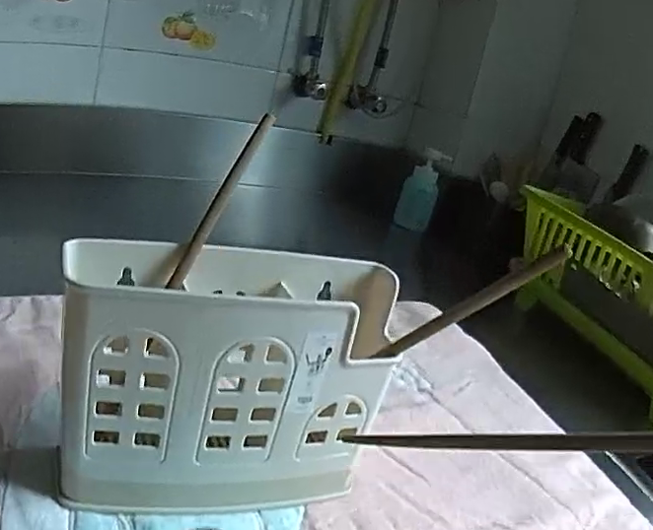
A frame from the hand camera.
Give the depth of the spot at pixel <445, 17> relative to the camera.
119.5cm.
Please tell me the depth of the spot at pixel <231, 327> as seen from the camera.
29.3cm.
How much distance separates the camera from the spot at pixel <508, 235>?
109.8cm.
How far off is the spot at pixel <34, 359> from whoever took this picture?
43.1cm.
